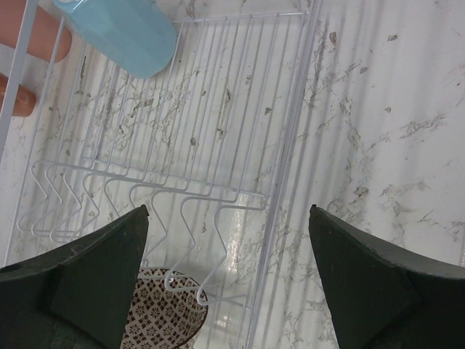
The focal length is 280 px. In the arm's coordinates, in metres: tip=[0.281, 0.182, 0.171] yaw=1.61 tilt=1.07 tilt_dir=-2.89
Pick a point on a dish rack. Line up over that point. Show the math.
Dish rack: pixel (189, 142)
Spot straight below the gripper: (284, 217)
Offset right in the image ≈ -0.110 m
Offset up in the image ≈ 0.091 m
Image right, in the arm's axes = (cos(yaw), sin(yaw)) = (cos(1.61), sin(1.61)) = (-0.039, 0.999)
Image up, in the arm's axes = (-sin(yaw), cos(yaw)) = (-0.999, -0.039)
Move = offset right · image right + offset up · image up = -0.110 · (-0.039, 0.999) + 0.091 · (-0.999, -0.039) = (-0.087, -0.113) m
New position = tip + move = (0.281, 0.182) + (-0.087, -0.113) = (0.194, 0.069) m
Length of the move = √((-0.087)² + (-0.113)²) = 0.143 m
Lined up to begin with (within 0.02 m)? 0.143 ≥ 0.02, so no
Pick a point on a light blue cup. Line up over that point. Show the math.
Light blue cup: pixel (129, 30)
Spot straight below the gripper: (284, 217)
Offset right in the image ≈ -0.129 m
Offset up in the image ≈ 0.186 m
Image right, in the arm's axes = (cos(yaw), sin(yaw)) = (cos(1.61), sin(1.61)) = (-0.039, 0.999)
Image up, in the arm's axes = (-sin(yaw), cos(yaw)) = (-0.999, -0.039)
Move = offset right · image right + offset up · image up = -0.129 · (-0.039, 0.999) + 0.186 · (-0.999, -0.039) = (-0.181, -0.136) m
New position = tip + move = (0.281, 0.182) + (-0.181, -0.136) = (0.100, 0.046) m
Length of the move = √((-0.181)² + (-0.136)²) = 0.226 m
Lined up to begin with (within 0.02 m)? 0.226 ≥ 0.02, so no
